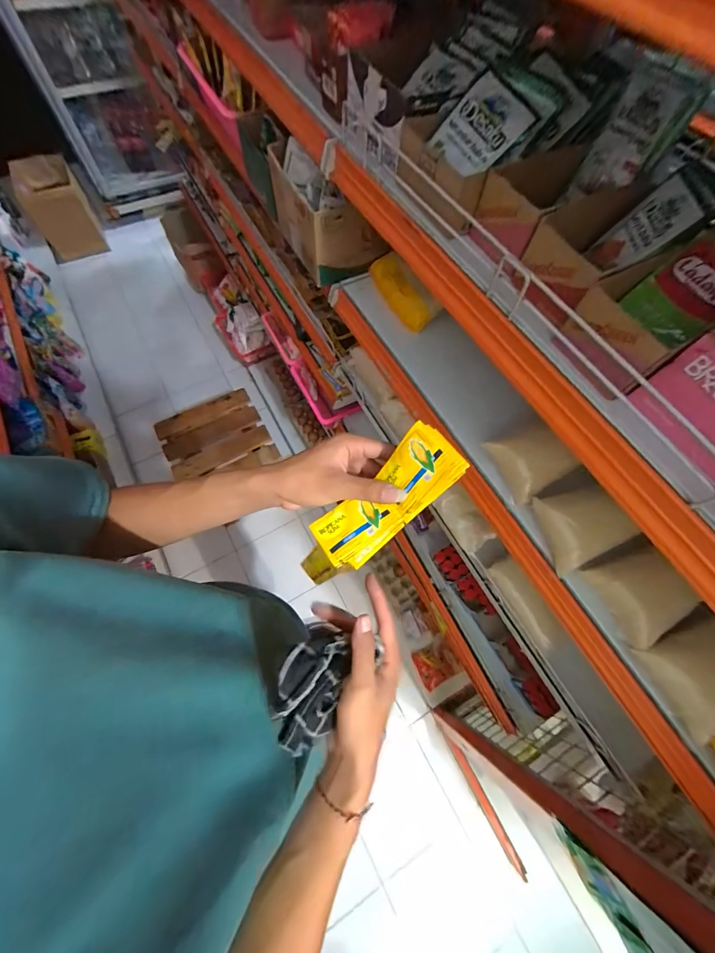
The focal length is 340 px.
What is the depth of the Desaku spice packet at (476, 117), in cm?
33.5
